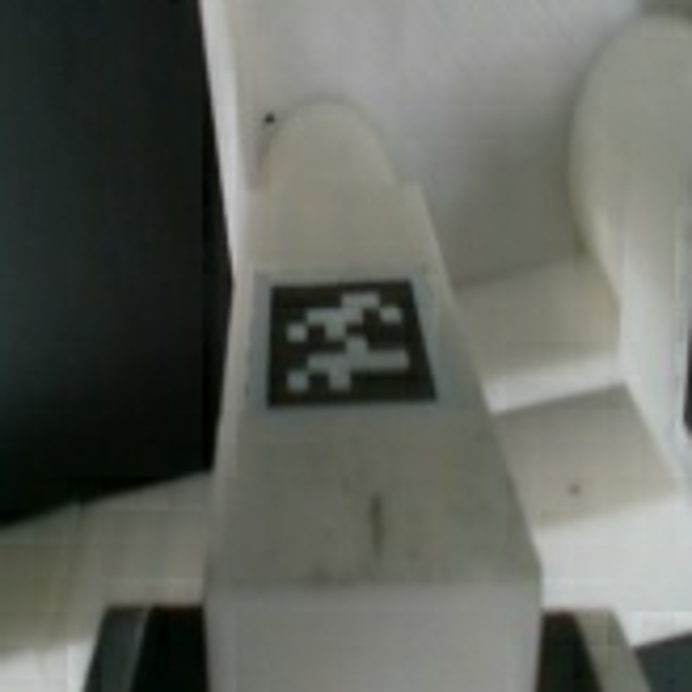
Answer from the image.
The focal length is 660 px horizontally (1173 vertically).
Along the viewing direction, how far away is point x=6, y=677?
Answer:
134 mm
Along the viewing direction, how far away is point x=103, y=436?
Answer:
157 mm
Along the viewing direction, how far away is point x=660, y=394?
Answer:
112 mm
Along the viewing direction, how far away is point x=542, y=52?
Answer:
139 mm
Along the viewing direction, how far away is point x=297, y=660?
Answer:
63 mm
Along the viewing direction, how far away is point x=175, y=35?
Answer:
134 mm
